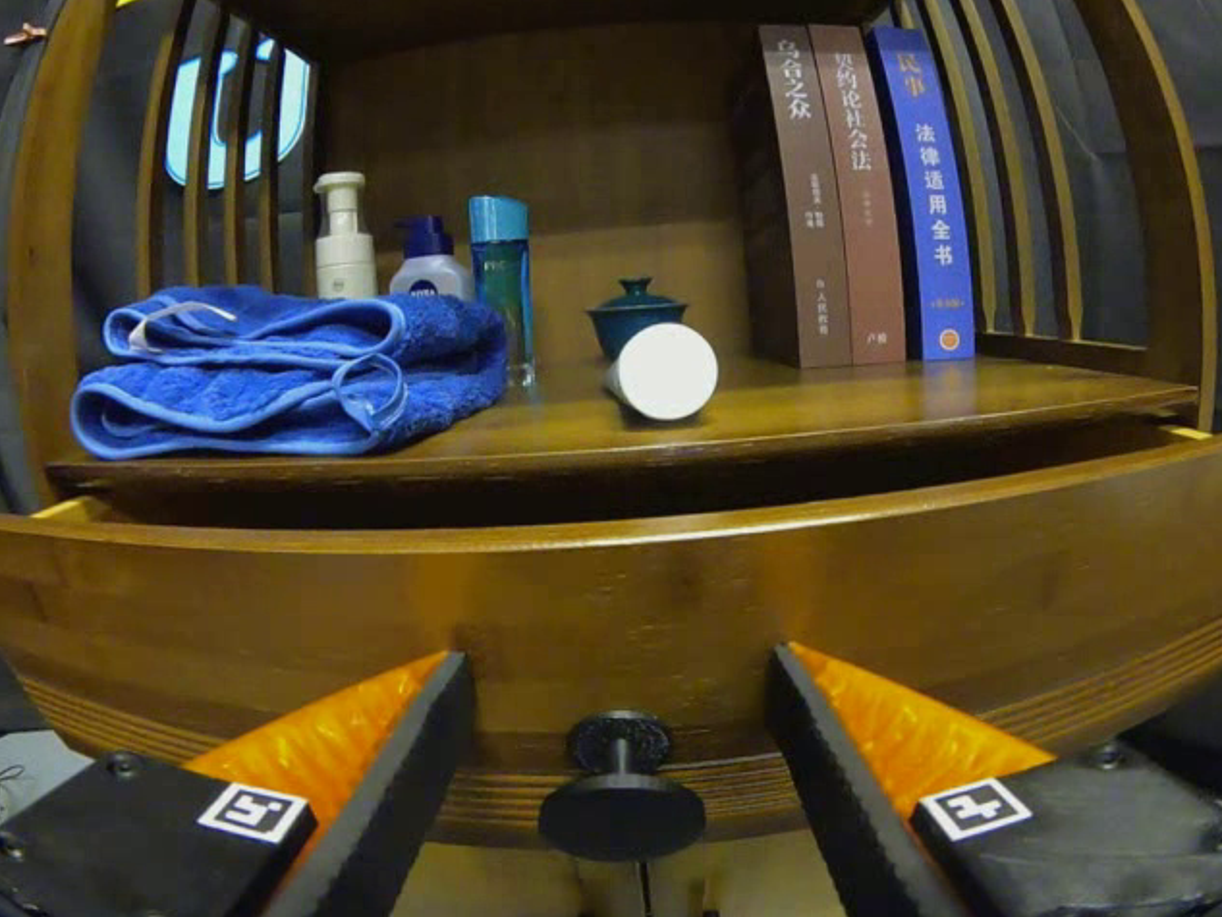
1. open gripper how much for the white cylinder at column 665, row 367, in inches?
1.5 in.
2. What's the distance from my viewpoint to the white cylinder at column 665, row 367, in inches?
9.0 in.
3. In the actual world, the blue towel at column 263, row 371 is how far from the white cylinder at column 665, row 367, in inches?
6.1 in.
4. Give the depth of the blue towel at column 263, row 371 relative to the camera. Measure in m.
0.216 m.
